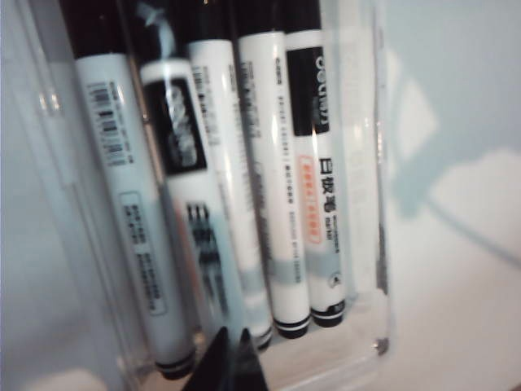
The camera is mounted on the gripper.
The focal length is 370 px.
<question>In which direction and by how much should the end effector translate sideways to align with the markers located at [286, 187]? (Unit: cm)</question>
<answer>1.6 cm to the right</answer>
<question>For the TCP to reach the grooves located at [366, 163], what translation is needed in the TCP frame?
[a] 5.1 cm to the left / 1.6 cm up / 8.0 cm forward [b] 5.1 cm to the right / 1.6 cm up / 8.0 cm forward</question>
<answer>b</answer>
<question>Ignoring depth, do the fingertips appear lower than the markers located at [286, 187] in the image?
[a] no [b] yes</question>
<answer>b</answer>
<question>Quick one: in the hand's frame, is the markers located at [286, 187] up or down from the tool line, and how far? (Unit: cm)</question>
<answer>1.9 cm up</answer>
